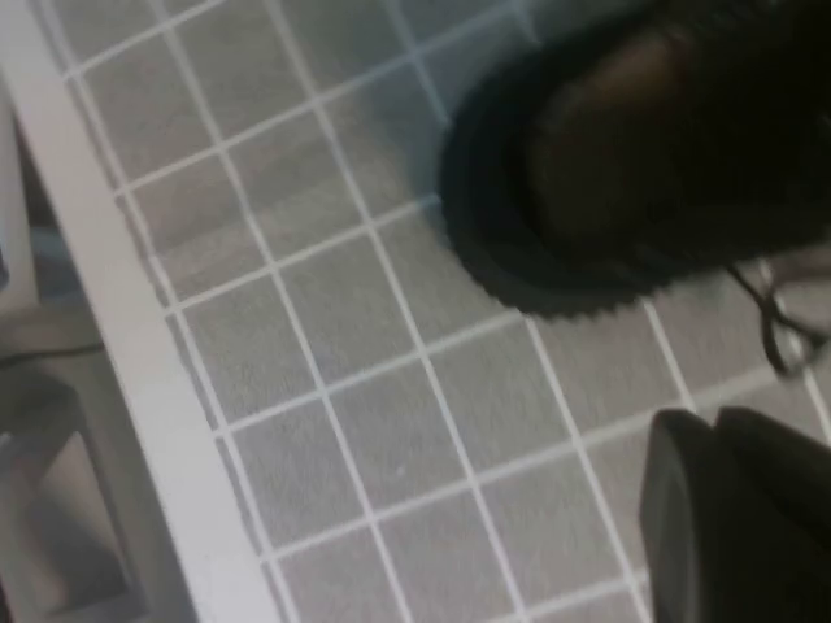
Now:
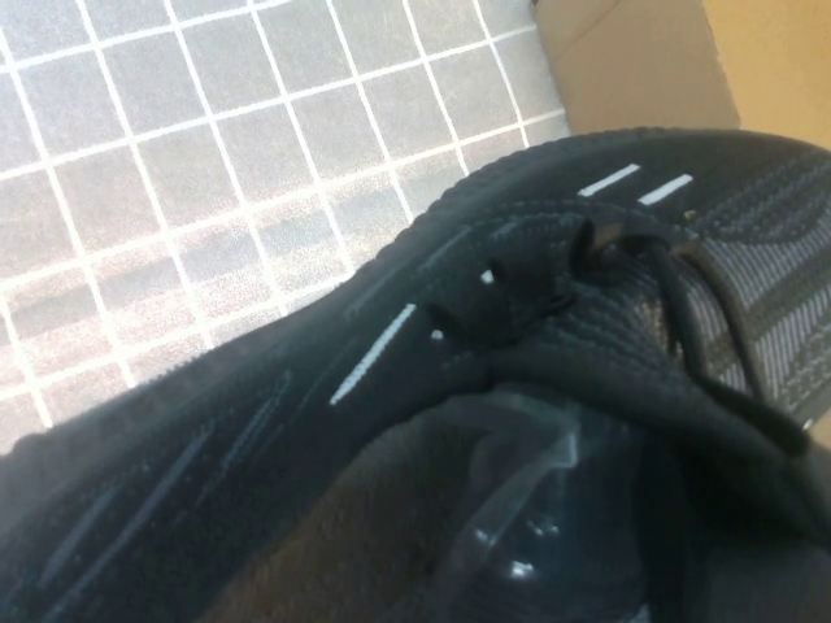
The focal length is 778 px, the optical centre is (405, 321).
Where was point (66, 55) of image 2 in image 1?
out of view
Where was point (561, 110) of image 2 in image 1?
out of view
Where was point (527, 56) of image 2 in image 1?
out of view
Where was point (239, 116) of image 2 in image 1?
out of view
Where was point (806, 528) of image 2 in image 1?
on the gripper
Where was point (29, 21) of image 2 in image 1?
out of view
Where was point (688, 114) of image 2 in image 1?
out of view
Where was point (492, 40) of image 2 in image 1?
out of view
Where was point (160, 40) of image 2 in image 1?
out of view
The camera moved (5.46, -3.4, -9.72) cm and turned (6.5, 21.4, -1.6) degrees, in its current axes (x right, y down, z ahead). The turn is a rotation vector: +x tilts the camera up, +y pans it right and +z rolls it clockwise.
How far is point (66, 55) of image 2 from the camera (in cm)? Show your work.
In image 1: out of view, so can't triangulate
Depth by eye ≈ 37.2 cm
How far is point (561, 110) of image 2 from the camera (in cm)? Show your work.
In image 1: out of view, so can't triangulate
Depth by eye ≈ 43.3 cm
